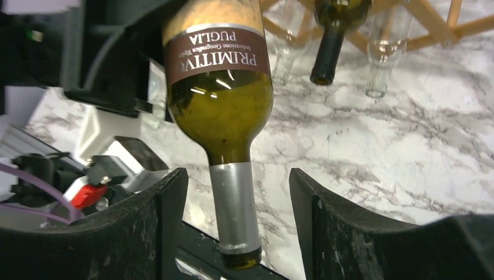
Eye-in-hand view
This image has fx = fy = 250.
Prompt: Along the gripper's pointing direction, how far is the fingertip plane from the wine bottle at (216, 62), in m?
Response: Along the tool axis, the wine bottle at (216, 62) sits beyond the tool tip by 0.044 meters.

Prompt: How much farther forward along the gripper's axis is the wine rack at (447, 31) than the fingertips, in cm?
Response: In the gripper's forward direction, the gap from the tips to the wine rack at (447, 31) measures 25.5 centimeters.

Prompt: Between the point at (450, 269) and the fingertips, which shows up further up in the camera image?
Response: The fingertips are further up in the camera image.

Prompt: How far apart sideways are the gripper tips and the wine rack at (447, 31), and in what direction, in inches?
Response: Compared with the fingertips, the wine rack at (447, 31) sits off to the side by 11.0 inches to the right.

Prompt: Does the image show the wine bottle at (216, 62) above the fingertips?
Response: Yes.

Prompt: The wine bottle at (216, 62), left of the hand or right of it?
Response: The wine bottle at (216, 62) lies to the gripper's left.

